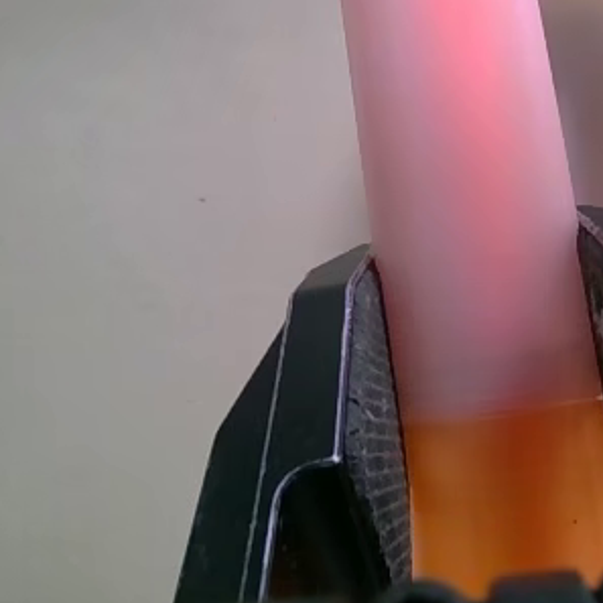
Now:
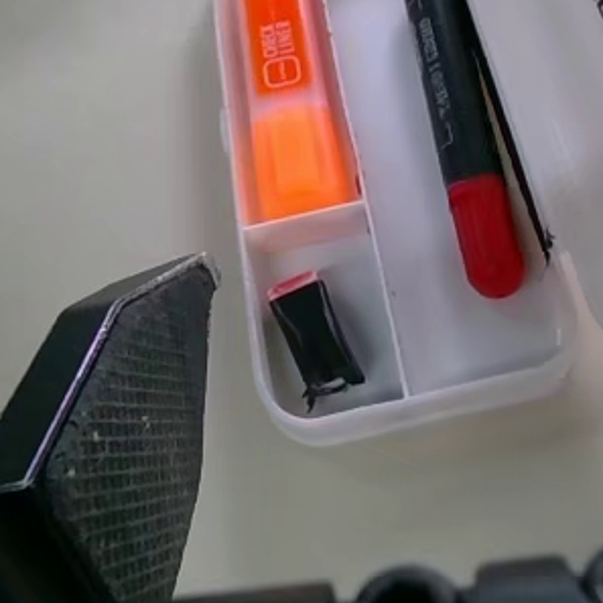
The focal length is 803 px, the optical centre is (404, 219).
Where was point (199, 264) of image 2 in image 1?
on the gripper
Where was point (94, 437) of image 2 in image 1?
on the gripper
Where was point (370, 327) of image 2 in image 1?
out of view
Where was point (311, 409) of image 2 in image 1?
out of view
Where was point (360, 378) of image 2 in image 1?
out of view
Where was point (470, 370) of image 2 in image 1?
out of view
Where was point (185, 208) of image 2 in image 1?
hidden
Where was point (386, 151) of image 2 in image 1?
out of view
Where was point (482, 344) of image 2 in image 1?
out of view
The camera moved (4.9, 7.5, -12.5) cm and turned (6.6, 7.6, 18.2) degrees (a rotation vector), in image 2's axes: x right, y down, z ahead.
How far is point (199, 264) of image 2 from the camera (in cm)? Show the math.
Same point in image 1: it moves with the camera, so can't triangulate
Depth by eye ≈ 9.9 cm
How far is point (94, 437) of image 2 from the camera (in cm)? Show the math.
Same point in image 1: it moves with the camera, so can't triangulate
Depth by eye ≈ 6.8 cm
